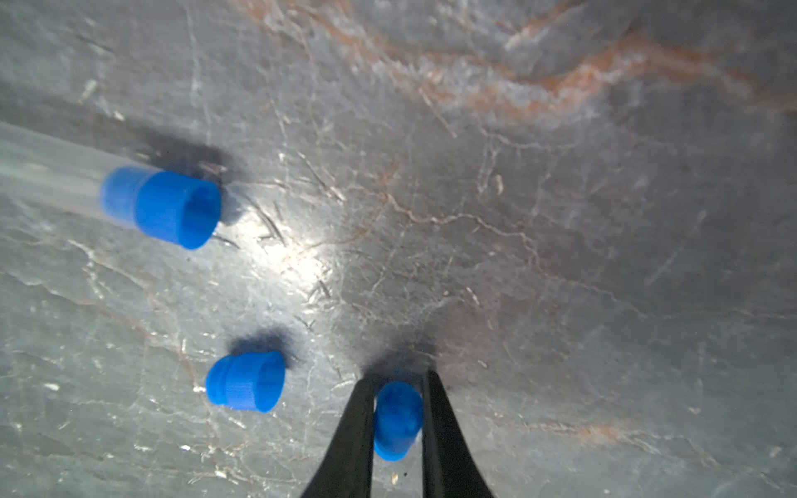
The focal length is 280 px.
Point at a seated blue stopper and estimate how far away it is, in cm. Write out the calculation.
Position in the image: (167, 203)
Edge pixels: (152, 236), (168, 171)
Apparent span = sqrt((168 - 152)^2 + (236 - 171)^2) = 67 px
Physical span: about 1.5 cm
Depth = focal length * physical span / apparent span = 280 * 1.5 / 67 = 6.3 cm
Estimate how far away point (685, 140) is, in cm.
6.7
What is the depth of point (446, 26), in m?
0.06
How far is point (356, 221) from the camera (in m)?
0.08
